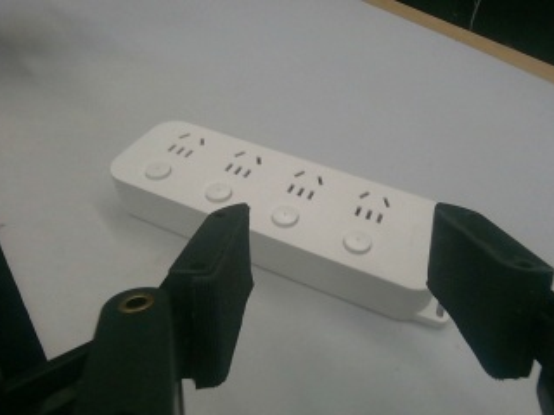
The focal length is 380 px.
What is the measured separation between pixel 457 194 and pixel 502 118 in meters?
0.13

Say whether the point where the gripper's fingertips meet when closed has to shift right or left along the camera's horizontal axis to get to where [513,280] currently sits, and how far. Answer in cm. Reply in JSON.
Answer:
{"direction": "right", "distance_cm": 2.9}

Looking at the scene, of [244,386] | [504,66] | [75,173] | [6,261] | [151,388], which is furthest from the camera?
[504,66]

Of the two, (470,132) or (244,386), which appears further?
(470,132)

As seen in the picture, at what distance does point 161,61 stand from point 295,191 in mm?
258

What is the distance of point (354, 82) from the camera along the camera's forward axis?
38.0cm

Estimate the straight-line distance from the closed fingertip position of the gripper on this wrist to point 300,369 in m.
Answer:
0.10

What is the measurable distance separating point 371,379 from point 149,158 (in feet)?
0.59

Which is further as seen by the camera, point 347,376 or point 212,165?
point 212,165

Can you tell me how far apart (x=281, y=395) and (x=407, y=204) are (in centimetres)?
12.3

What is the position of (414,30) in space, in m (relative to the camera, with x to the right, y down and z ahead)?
(0.181, -0.233, 0.482)

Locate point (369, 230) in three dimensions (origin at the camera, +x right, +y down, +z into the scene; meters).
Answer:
(0.051, 0.013, 0.202)

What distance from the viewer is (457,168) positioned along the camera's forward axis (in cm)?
29.0

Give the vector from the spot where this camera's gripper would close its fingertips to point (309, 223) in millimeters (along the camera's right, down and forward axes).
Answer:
(2, 3, 93)

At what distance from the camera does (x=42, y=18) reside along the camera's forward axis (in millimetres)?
456

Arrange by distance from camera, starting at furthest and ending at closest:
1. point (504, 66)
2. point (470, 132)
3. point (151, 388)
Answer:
1. point (504, 66)
2. point (470, 132)
3. point (151, 388)

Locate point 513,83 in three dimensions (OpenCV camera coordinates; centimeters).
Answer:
(25.6, -13.4, 39.0)

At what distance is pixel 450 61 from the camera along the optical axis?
421mm

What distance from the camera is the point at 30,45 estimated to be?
1.334 ft

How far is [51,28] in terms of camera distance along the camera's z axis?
440 mm

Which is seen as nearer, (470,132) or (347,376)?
(347,376)

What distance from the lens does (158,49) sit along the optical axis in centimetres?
41.3

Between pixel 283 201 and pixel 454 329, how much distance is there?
0.383 feet

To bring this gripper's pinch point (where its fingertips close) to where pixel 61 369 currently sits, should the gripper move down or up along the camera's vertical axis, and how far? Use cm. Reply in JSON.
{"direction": "down", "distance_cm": 1.8}

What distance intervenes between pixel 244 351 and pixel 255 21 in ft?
1.39

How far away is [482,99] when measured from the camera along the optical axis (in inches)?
14.38

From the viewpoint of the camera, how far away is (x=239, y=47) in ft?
1.39
